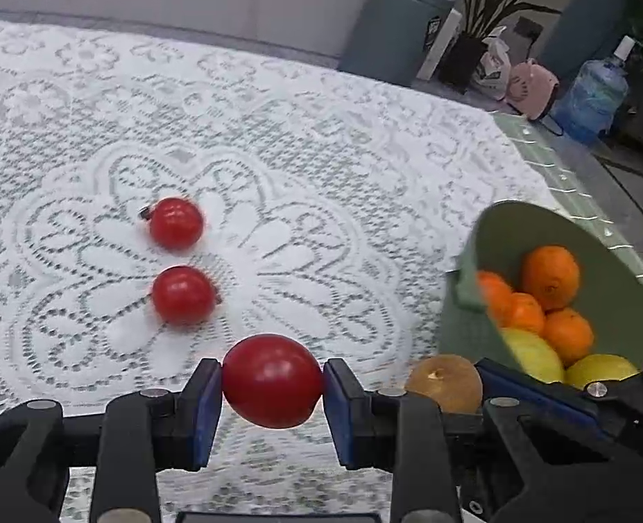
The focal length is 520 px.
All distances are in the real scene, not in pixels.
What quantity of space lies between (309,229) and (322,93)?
0.221 metres

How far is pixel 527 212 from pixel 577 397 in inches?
8.50

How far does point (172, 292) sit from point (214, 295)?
24 mm

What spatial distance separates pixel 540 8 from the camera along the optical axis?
61.64 inches

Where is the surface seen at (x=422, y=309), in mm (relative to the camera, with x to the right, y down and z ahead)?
(69, 33, 350)

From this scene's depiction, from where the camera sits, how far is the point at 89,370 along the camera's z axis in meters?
0.227

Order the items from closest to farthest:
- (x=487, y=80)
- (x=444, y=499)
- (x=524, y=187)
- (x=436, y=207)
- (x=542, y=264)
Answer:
1. (x=444, y=499)
2. (x=542, y=264)
3. (x=436, y=207)
4. (x=524, y=187)
5. (x=487, y=80)

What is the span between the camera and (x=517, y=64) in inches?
88.67

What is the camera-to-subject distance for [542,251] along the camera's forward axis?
34.8 cm

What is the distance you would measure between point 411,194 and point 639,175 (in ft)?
8.547

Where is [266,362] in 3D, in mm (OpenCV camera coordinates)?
(-15, 29, 144)

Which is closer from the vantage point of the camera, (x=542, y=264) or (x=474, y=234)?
(x=474, y=234)

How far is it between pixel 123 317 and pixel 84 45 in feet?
1.019

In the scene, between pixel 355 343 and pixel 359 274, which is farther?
pixel 359 274

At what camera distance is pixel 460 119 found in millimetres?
622

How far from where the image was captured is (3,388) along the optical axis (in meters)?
0.200

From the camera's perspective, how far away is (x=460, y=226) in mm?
444

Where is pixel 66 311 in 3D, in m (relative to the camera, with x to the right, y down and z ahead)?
(-0.130, 0.026, 0.242)

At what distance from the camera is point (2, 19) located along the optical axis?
1147 mm

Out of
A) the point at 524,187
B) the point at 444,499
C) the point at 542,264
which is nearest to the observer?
the point at 444,499

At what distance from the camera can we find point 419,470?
0.075 meters

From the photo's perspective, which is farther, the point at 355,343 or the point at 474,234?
the point at 355,343

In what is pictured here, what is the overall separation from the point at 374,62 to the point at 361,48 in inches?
2.64
